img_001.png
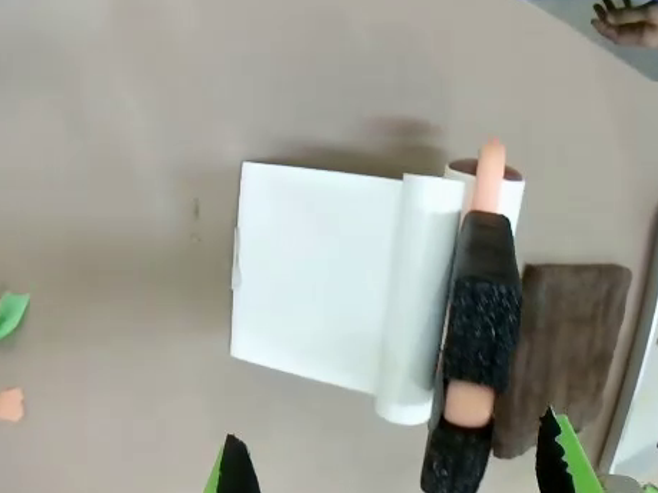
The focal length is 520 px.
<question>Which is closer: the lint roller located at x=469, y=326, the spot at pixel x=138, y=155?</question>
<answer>The lint roller located at x=469, y=326 is nearer the lens.</answer>
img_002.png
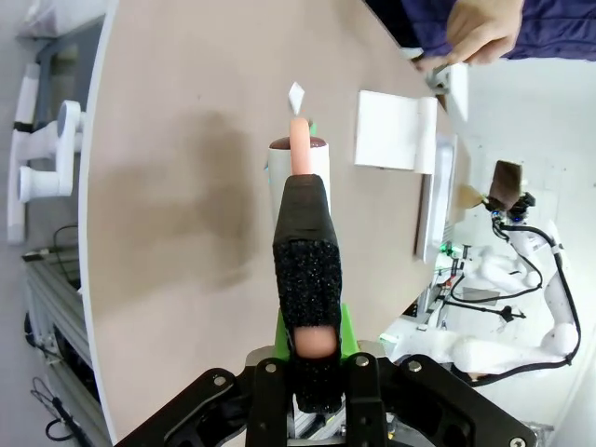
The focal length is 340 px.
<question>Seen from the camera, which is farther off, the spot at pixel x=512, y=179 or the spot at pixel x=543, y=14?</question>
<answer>The spot at pixel x=512, y=179, by depth.</answer>
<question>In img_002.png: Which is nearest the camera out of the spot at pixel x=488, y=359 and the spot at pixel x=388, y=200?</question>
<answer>Pretty sure it's the spot at pixel x=388, y=200.</answer>
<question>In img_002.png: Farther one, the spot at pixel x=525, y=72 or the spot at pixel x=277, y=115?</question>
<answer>The spot at pixel x=525, y=72 is deeper.</answer>
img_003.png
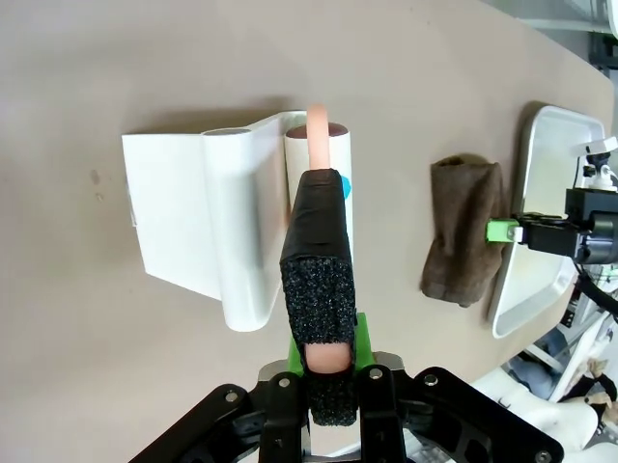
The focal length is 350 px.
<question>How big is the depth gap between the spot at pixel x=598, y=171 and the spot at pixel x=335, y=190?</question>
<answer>The spot at pixel x=598, y=171 is 16.0 cm farther back.</answer>
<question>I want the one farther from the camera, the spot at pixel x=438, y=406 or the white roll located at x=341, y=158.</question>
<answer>The white roll located at x=341, y=158 is further.</answer>
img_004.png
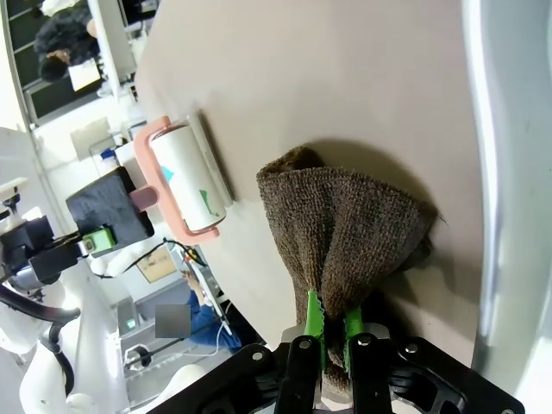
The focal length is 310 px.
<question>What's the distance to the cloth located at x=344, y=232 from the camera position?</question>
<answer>The cloth located at x=344, y=232 sits about 12.1 cm away.</answer>
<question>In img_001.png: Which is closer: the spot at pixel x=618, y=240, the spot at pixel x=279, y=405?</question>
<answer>It looks like the spot at pixel x=279, y=405 is nearer.</answer>
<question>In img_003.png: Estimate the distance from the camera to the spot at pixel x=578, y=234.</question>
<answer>It's roughly 28.5 cm from the lens.</answer>
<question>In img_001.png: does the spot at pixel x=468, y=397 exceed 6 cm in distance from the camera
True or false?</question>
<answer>True.</answer>
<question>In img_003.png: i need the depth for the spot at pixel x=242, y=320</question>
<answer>The camera is 18.4 cm from the spot at pixel x=242, y=320.</answer>
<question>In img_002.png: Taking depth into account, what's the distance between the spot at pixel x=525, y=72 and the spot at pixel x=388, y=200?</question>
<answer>It comes to 385.9 cm.</answer>
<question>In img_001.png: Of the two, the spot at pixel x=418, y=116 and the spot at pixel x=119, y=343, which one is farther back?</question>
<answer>The spot at pixel x=418, y=116 sits farther back.</answer>
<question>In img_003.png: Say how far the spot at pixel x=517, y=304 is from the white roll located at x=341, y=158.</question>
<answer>My estimate is 51.6 cm.</answer>
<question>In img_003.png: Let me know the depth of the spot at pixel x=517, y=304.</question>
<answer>Maybe 54.5 cm.</answer>
